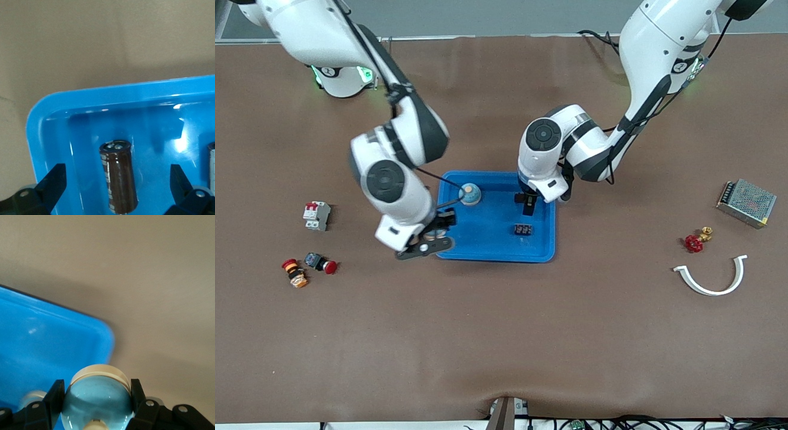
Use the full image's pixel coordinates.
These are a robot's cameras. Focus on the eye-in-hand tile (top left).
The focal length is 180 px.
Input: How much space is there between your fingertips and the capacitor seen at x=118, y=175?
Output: 14 mm
